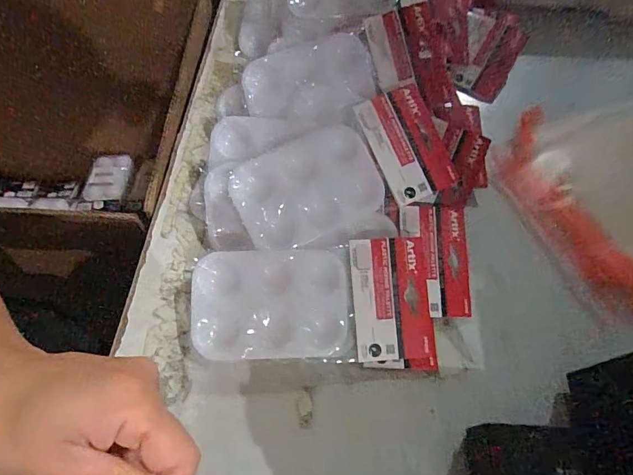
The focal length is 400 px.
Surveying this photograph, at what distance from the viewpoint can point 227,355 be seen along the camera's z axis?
1.028ft

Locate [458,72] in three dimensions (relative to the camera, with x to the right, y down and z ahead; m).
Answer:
(0.165, -0.193, 0.474)

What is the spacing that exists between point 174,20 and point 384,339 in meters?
0.512

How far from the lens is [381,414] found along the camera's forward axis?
1.025 ft

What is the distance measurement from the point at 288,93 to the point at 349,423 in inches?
12.01

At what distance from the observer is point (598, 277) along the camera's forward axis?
0.368 m

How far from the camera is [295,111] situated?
15.27 inches

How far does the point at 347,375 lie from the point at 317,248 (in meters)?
0.106

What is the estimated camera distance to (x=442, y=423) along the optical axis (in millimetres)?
311

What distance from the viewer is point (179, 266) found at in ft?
1.198

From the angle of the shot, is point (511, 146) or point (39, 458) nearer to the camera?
point (39, 458)

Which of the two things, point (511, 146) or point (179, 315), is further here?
point (511, 146)

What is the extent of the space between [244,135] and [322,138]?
7.6 centimetres

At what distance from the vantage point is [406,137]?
361 millimetres

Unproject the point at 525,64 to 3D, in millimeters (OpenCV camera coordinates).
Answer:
(260, -215, 506)

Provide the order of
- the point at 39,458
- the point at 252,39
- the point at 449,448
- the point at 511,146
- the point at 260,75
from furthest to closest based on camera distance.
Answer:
the point at 252,39 → the point at 511,146 → the point at 260,75 → the point at 449,448 → the point at 39,458

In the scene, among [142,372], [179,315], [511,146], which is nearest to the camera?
[142,372]

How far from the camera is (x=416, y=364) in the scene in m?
0.326

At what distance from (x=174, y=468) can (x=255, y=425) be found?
0.146 metres

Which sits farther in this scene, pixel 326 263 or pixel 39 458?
pixel 326 263

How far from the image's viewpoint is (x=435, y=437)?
0.306 metres

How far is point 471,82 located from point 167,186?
37.7 cm

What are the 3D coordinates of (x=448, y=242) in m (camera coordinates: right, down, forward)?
(0.118, 0.005, 0.360)
